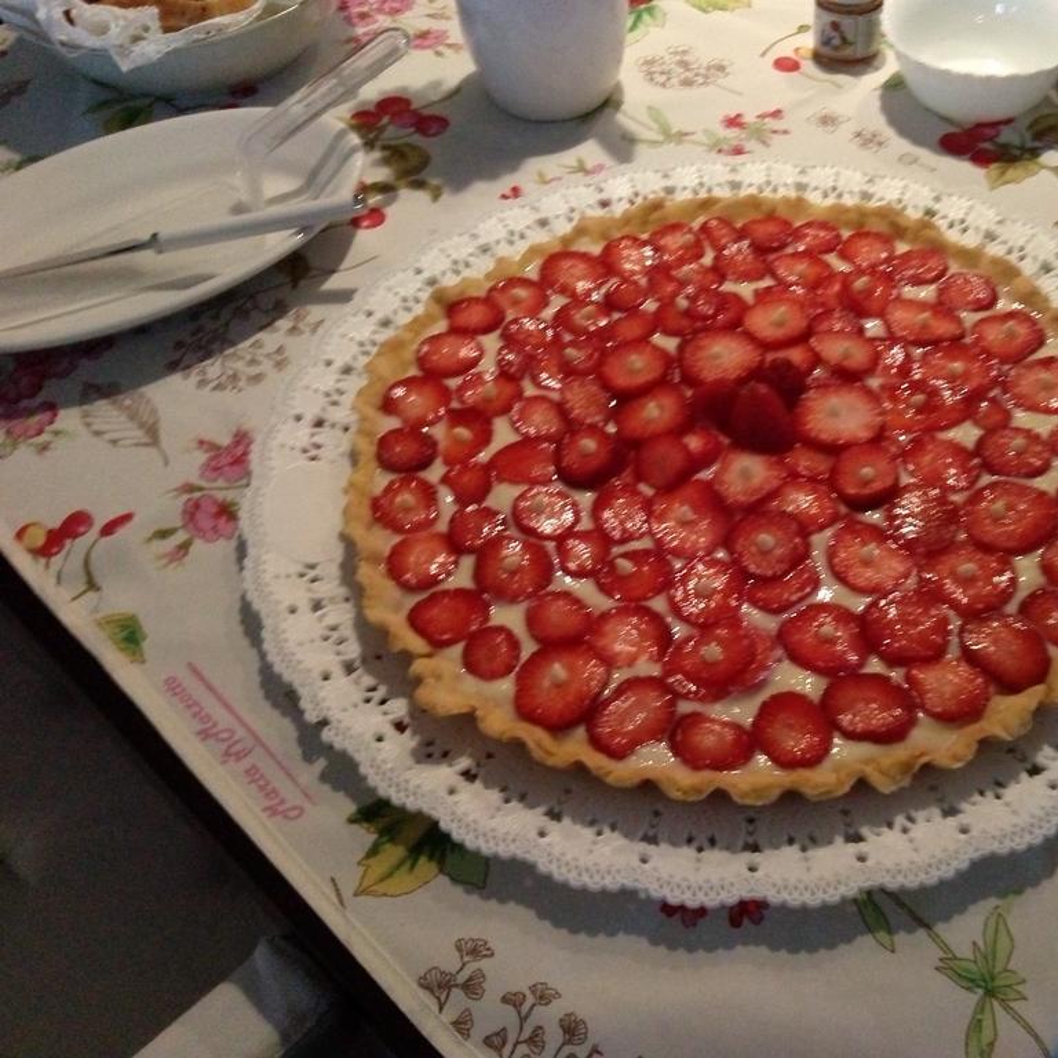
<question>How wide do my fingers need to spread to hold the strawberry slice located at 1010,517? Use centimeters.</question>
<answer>3.6 centimeters.</answer>
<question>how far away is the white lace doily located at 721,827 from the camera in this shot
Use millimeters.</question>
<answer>487 millimeters.</answer>
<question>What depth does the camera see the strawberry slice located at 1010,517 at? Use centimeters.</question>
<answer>56.1 centimeters.</answer>
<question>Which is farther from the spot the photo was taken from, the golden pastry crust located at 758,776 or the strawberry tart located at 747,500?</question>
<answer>The strawberry tart.</answer>
